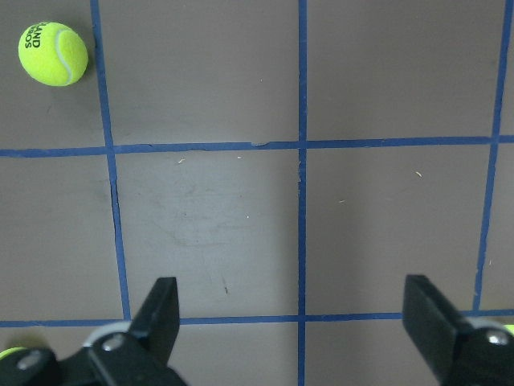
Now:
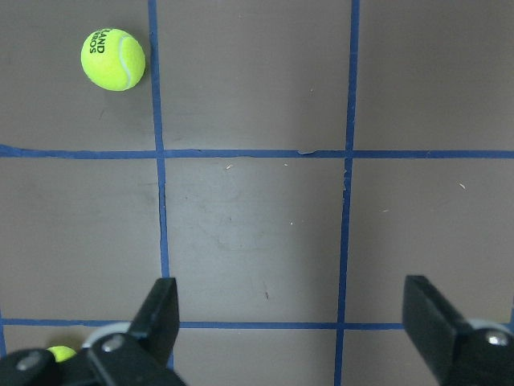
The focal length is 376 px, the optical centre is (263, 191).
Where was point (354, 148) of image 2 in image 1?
[307, 138]
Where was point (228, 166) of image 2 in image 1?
[180, 161]
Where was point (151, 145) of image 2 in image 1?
[100, 141]
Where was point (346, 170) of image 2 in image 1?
[300, 161]
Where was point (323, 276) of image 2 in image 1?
[282, 269]
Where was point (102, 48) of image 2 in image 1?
[38, 42]
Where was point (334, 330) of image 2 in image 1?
[295, 323]
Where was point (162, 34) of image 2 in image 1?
[105, 27]
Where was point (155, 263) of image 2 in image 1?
[111, 261]
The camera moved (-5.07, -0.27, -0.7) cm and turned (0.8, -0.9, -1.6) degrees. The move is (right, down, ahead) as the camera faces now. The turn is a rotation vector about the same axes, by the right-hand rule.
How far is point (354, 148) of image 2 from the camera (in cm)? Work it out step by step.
Same point in image 1: (307, 138)
Lens distortion: small
With the camera's turn undone = (307, 138) rotated by (-0.8, 0.9, 1.6) degrees = (314, 145)
Parallax in x = 314 - 354 = -40 px
Pixels from centre = 314 - 263 = 51 px
Depth = (focal length * move right - pixels from centre * move ahead) / parallax = (376 * (-5.07) - 51 * (-0.7)) / (-40) = (-1906.32 - (-35.7)) / (-40) = -1870.62 / (-40) = 46.8 cm
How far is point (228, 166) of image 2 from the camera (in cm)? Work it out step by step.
Same point in image 1: (180, 161)
Lens distortion: small
With the camera's turn undone = (180, 161) rotated by (-0.8, 0.9, 1.6) degrees = (187, 164)
Parallax in x = 187 - 228 = -41 px
Pixels from centre = 187 - 263 = -76 px
Depth = (focal length * move right - pixels from centre * move ahead) / parallax = (376 * (-5.07) - (-76) * (-0.7)) / (-41) = (-1906.32 - 53.2) / (-41) = -1959.52 / (-41) = 47.8 cm
